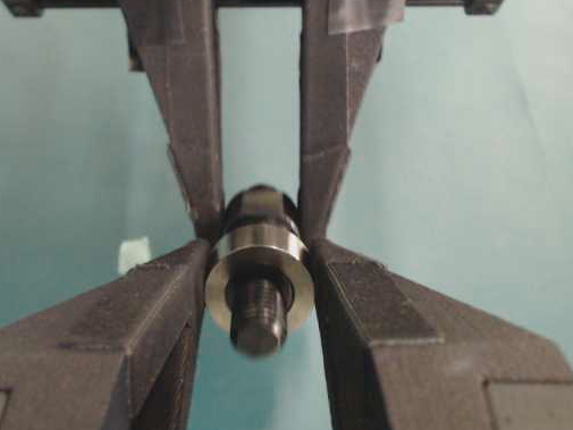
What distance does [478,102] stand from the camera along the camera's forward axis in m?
0.364

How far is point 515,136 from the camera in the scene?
1.157 feet

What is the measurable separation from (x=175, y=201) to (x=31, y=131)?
0.231ft

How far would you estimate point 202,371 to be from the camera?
25.0cm

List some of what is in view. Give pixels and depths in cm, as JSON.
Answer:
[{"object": "small pale scrap", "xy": [134, 253], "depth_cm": 27.5}, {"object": "washer", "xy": [222, 284], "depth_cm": 16.3}, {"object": "dark shaft", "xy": [259, 317], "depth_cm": 15.1}]

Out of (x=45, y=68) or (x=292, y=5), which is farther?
(x=45, y=68)

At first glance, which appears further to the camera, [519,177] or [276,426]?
[519,177]

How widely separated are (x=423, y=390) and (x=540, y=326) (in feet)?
0.744

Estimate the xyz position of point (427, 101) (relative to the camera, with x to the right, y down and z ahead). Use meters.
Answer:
(0.069, -0.056, 0.358)

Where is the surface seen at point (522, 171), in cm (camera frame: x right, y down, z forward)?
(11.0, -2.0, 33.8)

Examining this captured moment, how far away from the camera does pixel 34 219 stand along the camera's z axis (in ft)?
0.910

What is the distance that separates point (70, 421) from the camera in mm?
73

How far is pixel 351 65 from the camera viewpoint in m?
0.172

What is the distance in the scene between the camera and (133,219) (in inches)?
11.22

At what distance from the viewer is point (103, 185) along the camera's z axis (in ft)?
0.961

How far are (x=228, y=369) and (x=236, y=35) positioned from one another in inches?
7.21

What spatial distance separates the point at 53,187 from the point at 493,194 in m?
0.190

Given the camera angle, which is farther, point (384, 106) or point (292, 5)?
point (384, 106)
